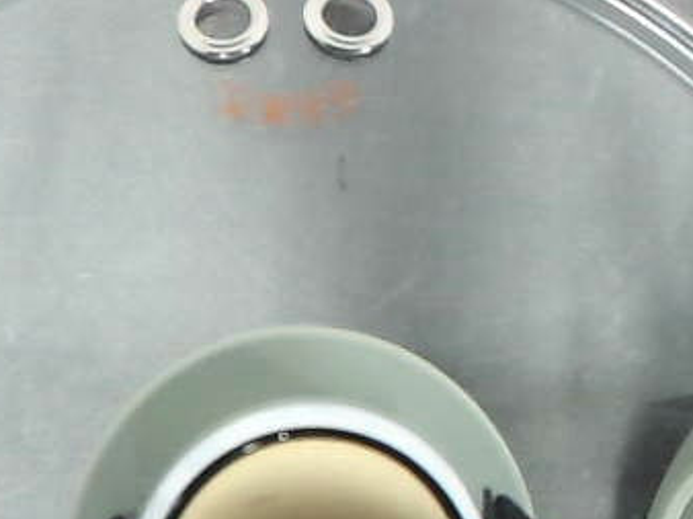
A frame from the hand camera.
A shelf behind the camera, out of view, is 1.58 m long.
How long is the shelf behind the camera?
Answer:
The shelf is 1.58 m long.
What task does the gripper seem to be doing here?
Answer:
Reaching for or holding a round, green-rimmed item
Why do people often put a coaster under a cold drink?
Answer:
A coaster keeps moisture from the glass from marking the table.
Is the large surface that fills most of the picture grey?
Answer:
Yes, it is grey.
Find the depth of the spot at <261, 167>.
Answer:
40.6 centimetres
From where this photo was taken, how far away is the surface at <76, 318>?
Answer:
40.7 centimetres
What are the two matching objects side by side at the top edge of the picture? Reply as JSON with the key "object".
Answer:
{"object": "shiny silver rings"}
